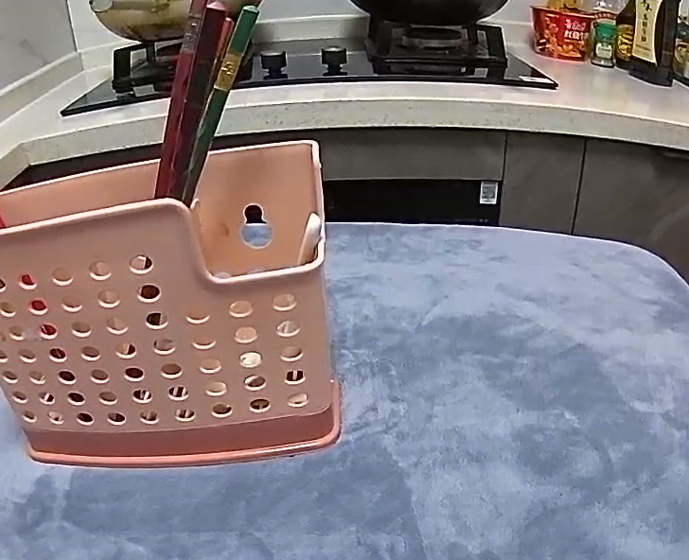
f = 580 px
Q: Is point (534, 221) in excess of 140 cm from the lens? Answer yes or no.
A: no
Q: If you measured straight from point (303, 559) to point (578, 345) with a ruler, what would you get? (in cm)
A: Roughly 22.2 cm in a straight line.
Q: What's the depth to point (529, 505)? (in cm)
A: That's 25.1 cm.
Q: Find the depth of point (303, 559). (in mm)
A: It's about 233 mm away.
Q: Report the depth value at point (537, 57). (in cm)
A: Estimated at 108.3 cm.
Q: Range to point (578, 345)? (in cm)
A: It's about 35.3 cm away.
